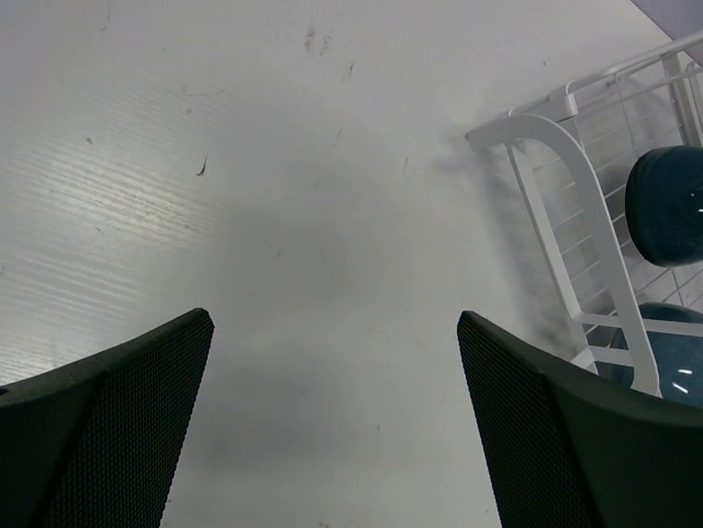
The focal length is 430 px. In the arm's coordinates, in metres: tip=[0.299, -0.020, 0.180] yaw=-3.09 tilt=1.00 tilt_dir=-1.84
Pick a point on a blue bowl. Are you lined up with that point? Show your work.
Blue bowl: at (677, 352)
Spot straight below the gripper: (237, 301)
Offset right in the picture ≈ 0.361 m
Offset up in the picture ≈ -0.045 m
Picture right, in the arm's axes = (cos(yaw), sin(yaw)) = (cos(-3.09), sin(-3.09)) = (-0.999, -0.052)
Picture up, in the arm's axes = (-sin(yaw), cos(yaw)) = (0.052, -0.999)
Move = offset right × picture right + offset up × picture up = 0.361 × (-0.999, -0.052) + (-0.045) × (0.052, -0.999) = (-0.363, 0.026) m
Target = tip + move = (0.299, -0.020) + (-0.363, 0.026) = (-0.064, 0.006) m
Distance to move = √((-0.363)² + 0.026²) = 0.364 m
Lined up (within 0.02 m)? 0.364 ≥ 0.02, so no
